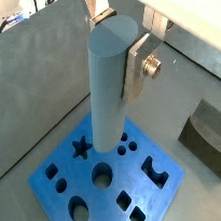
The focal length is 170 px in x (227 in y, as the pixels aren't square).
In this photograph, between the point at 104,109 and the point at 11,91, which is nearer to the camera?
the point at 104,109

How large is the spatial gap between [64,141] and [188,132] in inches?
11.25

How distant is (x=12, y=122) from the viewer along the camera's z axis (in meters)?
0.388

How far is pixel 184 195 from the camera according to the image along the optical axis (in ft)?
1.211

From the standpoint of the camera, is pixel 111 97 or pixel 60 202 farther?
pixel 60 202

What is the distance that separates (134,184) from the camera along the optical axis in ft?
1.085

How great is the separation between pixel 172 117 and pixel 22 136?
38.9 centimetres

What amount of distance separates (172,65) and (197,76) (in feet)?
0.262

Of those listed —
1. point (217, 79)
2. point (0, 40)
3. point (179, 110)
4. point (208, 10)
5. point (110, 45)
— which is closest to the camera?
point (208, 10)

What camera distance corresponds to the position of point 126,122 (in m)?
0.399

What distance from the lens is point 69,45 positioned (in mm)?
457

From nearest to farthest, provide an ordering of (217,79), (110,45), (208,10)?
(208,10) < (110,45) < (217,79)

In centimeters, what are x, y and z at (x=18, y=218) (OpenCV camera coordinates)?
(-19.3, 17.1, 34.6)

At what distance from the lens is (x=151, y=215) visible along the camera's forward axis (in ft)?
1.000

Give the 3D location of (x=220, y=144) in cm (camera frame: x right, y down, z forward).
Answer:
(27.2, 6.4, 42.2)

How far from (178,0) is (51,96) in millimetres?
408

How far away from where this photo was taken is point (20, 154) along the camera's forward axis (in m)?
0.403

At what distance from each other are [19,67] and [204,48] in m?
0.585

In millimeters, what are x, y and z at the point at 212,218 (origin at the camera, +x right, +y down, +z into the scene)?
(210, 166, 348)

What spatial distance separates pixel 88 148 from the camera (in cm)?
38.5

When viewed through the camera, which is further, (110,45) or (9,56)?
(9,56)

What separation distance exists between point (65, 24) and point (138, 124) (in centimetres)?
28.1

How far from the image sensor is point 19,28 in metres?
0.392
